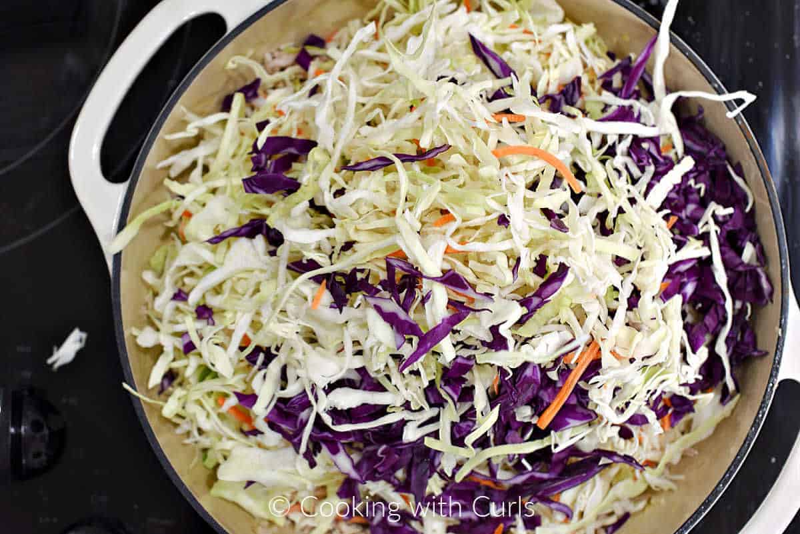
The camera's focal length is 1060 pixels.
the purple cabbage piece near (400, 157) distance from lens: 0.483 metres
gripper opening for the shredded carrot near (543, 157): 0.004 metres
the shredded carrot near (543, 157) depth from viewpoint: 0.477 metres
